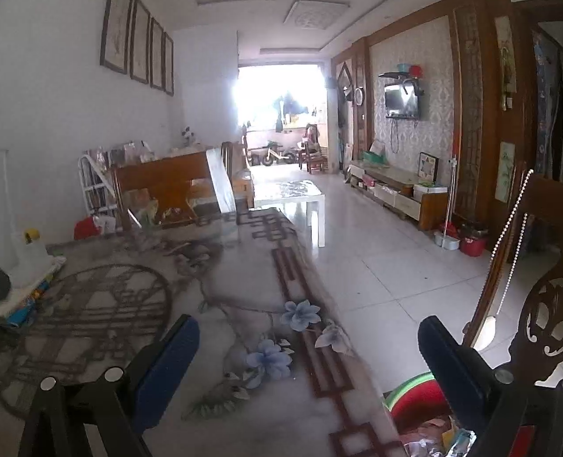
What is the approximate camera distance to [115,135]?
56.38 inches

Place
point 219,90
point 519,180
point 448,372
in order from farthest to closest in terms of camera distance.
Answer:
point 219,90, point 519,180, point 448,372

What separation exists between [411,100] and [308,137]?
106.14 inches

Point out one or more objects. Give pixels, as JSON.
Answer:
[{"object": "hanging bead cord", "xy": [517, 253]}]

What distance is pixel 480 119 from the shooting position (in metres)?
1.682

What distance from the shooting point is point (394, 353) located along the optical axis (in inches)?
43.41

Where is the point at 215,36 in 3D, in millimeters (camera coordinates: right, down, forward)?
(-926, -2518, 2839)

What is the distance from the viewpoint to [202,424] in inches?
8.18

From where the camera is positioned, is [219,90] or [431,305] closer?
[431,305]

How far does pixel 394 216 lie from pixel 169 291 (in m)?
2.735

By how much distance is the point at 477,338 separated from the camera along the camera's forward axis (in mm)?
488

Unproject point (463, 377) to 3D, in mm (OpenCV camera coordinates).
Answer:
(54, 45, 59)

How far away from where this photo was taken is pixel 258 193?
90.75 inches

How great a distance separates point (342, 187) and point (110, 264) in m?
3.819

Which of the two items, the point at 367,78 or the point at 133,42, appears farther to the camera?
the point at 367,78

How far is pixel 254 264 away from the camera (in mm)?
504

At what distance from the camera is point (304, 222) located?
104.33 inches

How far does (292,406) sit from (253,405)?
40mm
